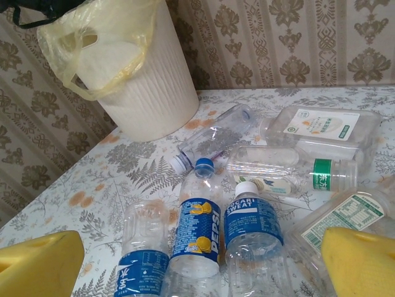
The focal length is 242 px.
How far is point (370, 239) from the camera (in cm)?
7.8
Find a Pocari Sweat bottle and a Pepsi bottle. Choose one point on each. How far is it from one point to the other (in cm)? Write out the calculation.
Pocari Sweat bottle: at (253, 229), depth ≈ 24.7 cm
Pepsi bottle: at (197, 232), depth ≈ 27.5 cm
Difference across the image ≈ 5.9 cm
Depth difference = 27.5 - 24.7 = 2.8 cm
Straight-line distance = √(difference across the image² + depth difference²) = √(5.9² + 2.8²) = 6.5 cm
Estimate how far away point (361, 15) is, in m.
0.41
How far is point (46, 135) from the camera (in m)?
0.64
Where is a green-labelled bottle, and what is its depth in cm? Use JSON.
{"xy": [296, 170], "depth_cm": 30.2}
